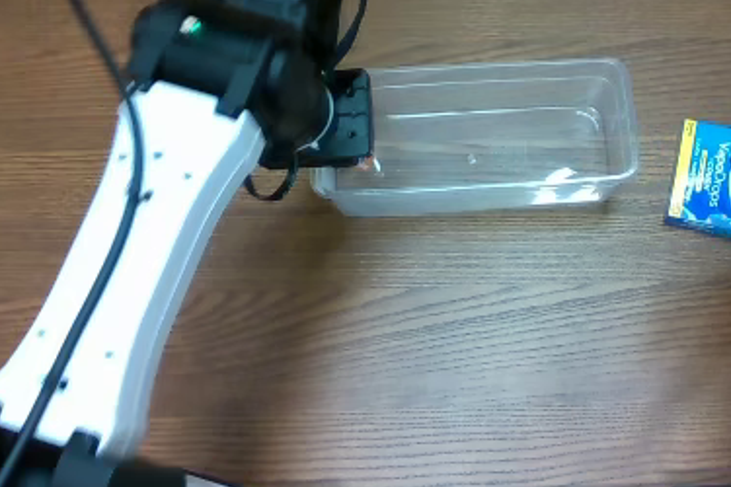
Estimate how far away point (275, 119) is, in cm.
49.6
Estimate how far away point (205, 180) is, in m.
0.440
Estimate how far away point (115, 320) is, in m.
0.410
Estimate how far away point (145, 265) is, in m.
0.419
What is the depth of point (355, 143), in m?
0.634
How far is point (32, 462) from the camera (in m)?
0.445
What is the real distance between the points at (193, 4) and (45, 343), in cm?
18.4
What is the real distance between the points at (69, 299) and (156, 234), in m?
0.048
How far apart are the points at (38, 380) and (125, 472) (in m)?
0.058
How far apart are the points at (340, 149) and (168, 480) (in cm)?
25.9
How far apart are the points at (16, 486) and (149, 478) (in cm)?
7.3
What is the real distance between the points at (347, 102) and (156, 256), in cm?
24.3
